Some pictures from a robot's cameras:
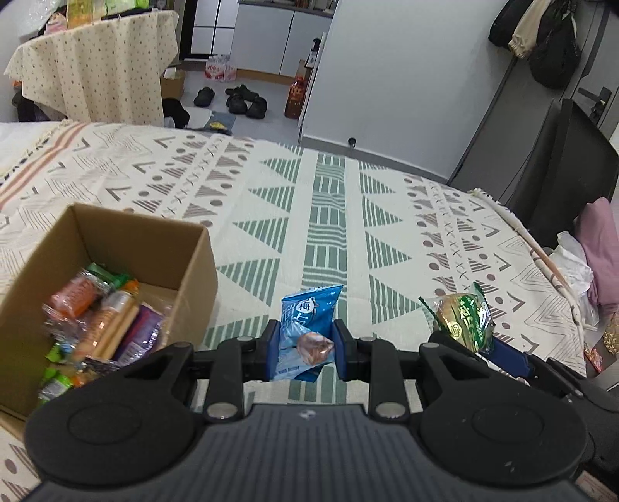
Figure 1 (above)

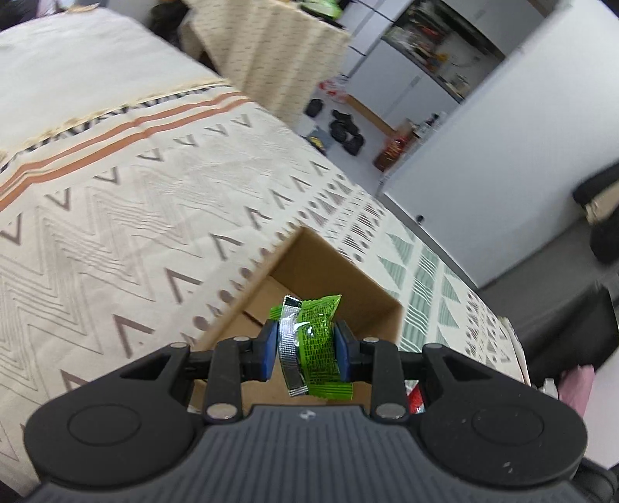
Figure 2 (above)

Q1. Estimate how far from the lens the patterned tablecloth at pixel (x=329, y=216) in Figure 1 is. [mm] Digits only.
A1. 414

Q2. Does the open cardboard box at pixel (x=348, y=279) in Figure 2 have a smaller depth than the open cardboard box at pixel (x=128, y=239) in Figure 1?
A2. No

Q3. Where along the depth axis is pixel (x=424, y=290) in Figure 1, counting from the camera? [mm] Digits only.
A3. 353

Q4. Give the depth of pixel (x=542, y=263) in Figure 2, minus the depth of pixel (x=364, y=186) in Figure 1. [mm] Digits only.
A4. 741

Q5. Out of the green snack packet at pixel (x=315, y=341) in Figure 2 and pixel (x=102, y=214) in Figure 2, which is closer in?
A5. green snack packet at pixel (x=315, y=341) in Figure 2

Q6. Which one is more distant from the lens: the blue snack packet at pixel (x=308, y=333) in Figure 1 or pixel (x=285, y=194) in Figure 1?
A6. pixel (x=285, y=194) in Figure 1

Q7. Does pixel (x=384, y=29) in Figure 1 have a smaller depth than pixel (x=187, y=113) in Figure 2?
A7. No

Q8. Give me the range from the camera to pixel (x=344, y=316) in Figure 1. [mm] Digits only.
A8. 301

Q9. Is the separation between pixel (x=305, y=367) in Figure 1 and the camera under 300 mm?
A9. Yes

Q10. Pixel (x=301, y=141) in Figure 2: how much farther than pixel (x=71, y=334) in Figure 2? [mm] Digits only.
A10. 419

